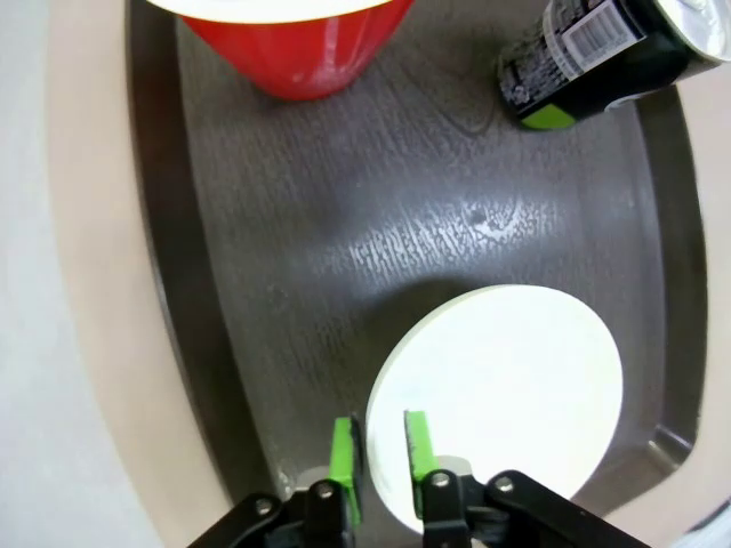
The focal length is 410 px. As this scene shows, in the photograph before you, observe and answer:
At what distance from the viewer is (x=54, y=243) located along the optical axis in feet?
0.572

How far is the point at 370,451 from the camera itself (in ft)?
0.443

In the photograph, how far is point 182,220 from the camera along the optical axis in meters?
0.168

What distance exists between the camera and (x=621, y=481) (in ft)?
0.701

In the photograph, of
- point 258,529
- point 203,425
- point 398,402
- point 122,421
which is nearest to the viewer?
point 258,529

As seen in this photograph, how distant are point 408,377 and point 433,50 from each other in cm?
15.2

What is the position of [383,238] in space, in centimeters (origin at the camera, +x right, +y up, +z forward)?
(0.8, 1.9, 18.6)

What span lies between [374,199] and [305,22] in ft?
0.368

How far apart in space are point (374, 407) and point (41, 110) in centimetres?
23.0

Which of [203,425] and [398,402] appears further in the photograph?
[203,425]

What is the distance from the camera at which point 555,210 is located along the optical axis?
19.5cm

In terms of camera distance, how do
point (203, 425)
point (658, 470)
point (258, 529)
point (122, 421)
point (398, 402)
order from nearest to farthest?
point (258, 529) → point (398, 402) → point (203, 425) → point (122, 421) → point (658, 470)

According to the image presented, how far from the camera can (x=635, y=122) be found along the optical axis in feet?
0.648

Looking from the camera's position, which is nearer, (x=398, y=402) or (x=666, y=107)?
(x=398, y=402)

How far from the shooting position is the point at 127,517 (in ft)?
0.638

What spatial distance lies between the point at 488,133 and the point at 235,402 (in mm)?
176

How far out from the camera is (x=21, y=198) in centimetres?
16.9

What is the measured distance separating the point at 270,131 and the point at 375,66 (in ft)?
0.191

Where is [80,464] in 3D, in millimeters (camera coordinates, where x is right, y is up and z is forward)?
(-167, -108, 186)

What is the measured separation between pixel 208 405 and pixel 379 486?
0.082 metres

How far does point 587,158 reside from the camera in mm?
195

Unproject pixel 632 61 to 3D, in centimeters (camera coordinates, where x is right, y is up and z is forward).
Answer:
(8.5, 7.0, 9.9)

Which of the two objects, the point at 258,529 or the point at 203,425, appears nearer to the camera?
the point at 258,529
